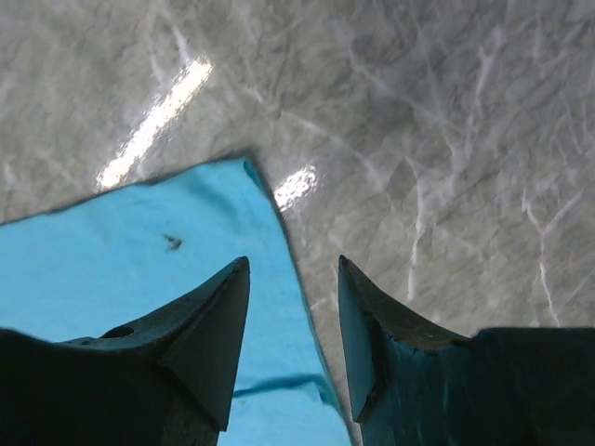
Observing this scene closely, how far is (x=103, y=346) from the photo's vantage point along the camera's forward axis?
0.062 m

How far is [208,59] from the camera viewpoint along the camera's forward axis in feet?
0.529

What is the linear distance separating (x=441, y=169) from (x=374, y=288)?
0.102m

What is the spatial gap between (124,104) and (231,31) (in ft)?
0.208

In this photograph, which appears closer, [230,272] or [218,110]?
[230,272]

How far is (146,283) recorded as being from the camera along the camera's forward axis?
0.231m

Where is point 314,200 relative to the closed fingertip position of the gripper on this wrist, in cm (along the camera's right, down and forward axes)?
(1.0, -3.0, 4.8)

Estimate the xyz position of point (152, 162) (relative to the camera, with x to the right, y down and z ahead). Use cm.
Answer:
(-7.9, -3.1, 18.8)

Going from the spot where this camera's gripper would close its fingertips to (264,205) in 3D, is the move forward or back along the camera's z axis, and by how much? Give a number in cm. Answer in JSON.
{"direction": "forward", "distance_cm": 4.9}

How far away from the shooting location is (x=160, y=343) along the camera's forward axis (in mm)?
66

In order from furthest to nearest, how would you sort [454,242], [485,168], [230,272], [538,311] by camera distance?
[538,311], [454,242], [485,168], [230,272]

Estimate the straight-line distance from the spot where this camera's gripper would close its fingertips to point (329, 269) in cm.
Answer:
7.6

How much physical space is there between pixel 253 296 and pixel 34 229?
13.5 centimetres

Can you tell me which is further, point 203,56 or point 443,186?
point 443,186

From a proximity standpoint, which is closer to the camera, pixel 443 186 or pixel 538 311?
pixel 443 186

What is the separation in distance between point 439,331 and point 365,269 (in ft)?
0.473

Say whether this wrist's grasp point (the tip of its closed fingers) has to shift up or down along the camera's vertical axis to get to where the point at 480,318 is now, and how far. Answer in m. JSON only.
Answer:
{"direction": "down", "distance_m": 0.046}

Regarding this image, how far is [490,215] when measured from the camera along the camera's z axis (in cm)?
19.8

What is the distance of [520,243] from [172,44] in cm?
20.8

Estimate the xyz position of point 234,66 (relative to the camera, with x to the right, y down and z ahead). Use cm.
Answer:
(-3.1, -6.9, 16.2)

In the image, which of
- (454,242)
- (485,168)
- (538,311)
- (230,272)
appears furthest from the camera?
(538,311)

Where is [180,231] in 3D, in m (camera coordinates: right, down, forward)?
(-0.071, 0.006, 0.210)

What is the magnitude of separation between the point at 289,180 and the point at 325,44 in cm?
6.7

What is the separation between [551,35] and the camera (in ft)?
0.498

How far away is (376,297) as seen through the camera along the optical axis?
0.332 feet

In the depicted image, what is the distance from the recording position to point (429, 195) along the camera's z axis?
0.193 m

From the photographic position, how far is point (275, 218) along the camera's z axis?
0.203m
